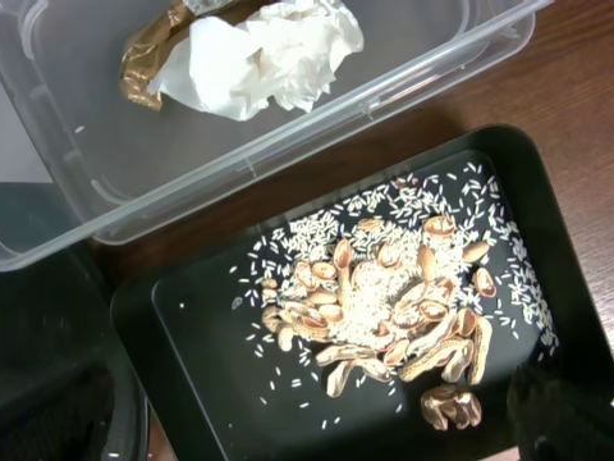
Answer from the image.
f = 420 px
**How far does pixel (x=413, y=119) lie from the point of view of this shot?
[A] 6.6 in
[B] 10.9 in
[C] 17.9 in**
B

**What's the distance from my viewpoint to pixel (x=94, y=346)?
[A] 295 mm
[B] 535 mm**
A

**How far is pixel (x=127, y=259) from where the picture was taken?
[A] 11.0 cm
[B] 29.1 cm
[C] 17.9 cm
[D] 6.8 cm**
B

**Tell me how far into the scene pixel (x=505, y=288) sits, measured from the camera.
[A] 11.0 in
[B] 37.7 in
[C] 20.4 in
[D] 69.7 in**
A

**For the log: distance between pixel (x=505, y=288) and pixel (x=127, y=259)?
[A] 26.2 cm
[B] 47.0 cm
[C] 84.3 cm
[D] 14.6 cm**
A

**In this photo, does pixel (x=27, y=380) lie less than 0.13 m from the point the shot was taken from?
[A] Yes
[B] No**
B

